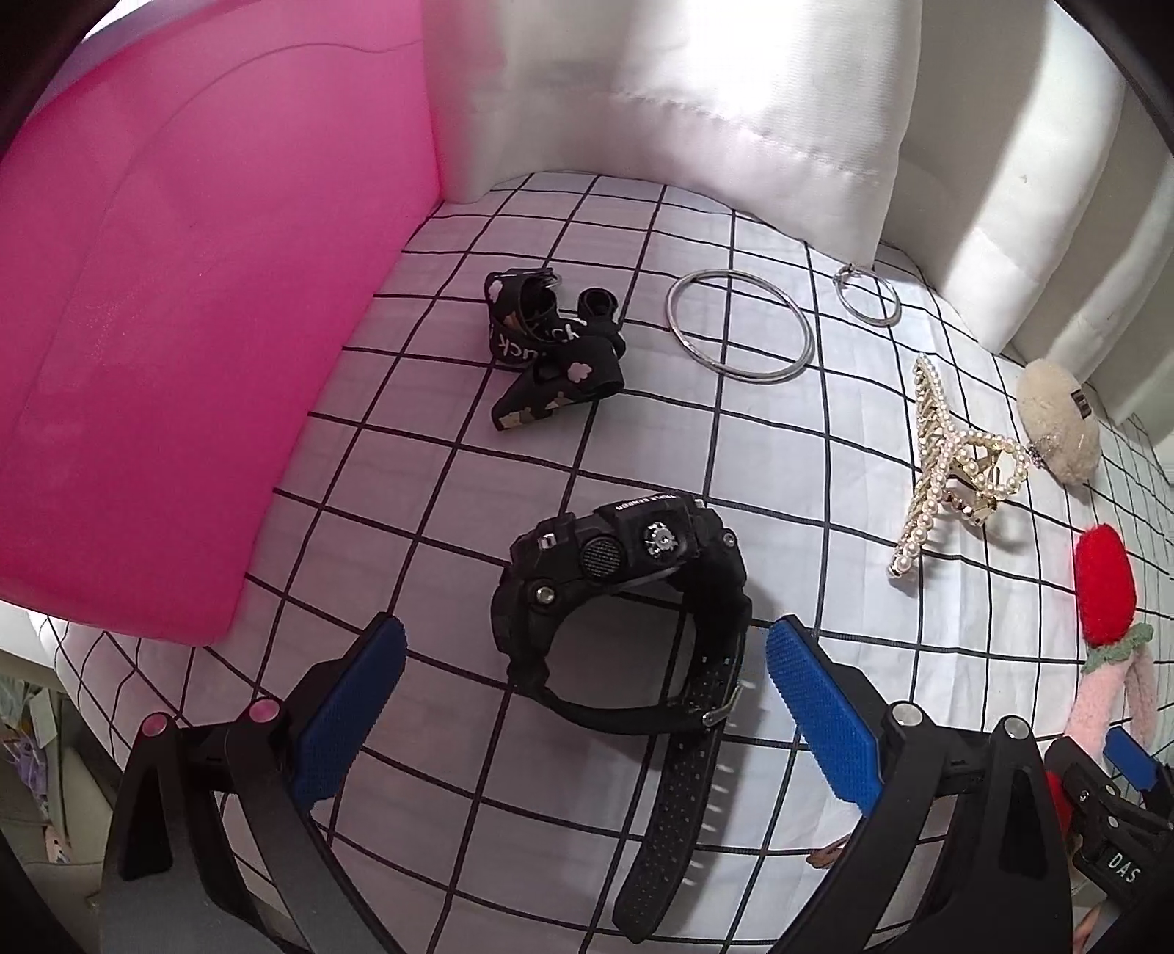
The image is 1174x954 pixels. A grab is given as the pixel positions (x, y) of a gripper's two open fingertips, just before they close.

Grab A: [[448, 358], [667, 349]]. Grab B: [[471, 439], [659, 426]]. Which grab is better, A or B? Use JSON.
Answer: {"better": "A", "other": "slips"}

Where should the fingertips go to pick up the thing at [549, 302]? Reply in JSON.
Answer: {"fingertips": [[467, 357], [649, 331]]}

